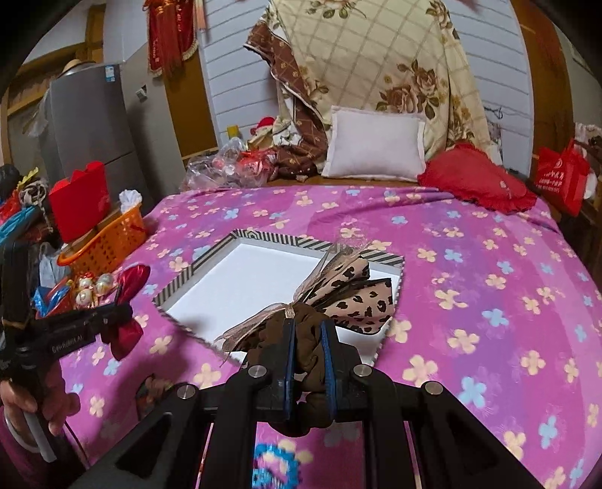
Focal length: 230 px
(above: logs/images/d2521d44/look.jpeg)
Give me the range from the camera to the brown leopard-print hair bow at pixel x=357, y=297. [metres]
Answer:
about 0.152 m
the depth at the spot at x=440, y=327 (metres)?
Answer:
about 0.248 m
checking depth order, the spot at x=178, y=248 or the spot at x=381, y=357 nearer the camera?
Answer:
the spot at x=381, y=357
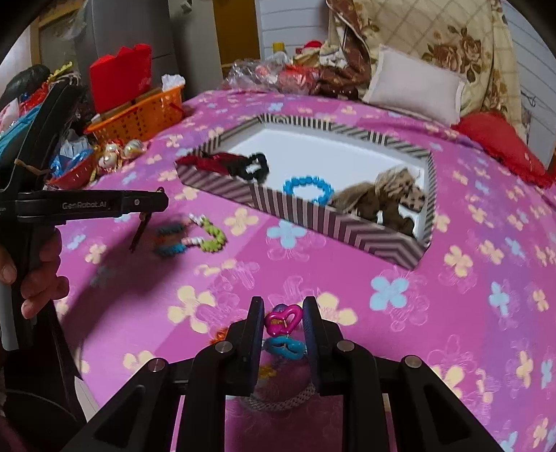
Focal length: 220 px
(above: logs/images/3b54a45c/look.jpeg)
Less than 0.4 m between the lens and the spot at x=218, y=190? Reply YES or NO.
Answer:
YES
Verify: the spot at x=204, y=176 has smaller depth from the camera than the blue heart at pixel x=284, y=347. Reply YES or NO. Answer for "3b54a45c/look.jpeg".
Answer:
NO
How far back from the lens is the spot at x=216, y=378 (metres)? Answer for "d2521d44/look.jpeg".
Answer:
about 0.240 m
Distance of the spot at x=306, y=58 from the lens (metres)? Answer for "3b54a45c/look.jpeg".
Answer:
about 0.859 m
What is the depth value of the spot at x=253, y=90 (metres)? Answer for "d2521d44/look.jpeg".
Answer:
about 0.940 m
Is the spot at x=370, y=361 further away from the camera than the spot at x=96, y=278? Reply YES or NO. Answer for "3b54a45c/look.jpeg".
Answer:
NO
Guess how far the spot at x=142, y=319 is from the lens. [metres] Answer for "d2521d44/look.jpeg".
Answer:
about 0.332 m
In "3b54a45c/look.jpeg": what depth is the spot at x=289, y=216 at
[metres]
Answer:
about 0.227 m
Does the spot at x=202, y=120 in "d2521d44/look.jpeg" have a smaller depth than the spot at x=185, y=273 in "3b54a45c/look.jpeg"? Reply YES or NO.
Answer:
NO
